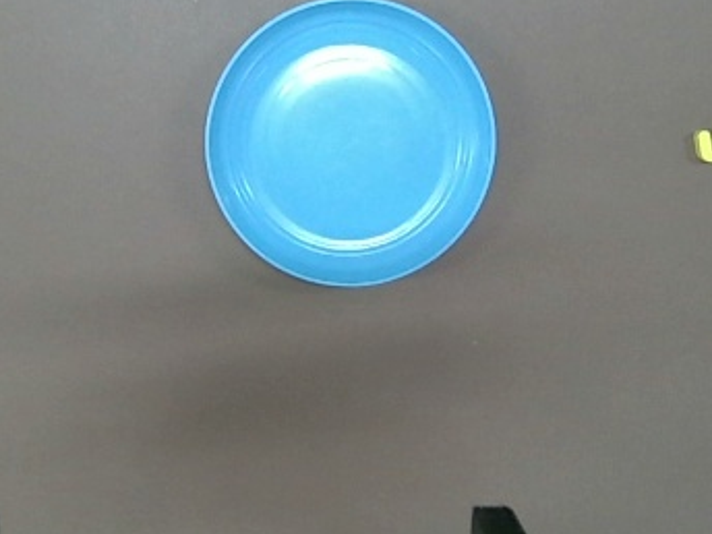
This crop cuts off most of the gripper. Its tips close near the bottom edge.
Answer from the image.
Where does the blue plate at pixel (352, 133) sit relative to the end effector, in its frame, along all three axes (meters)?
0.055 to the right, 0.088 up, 0.408 forward

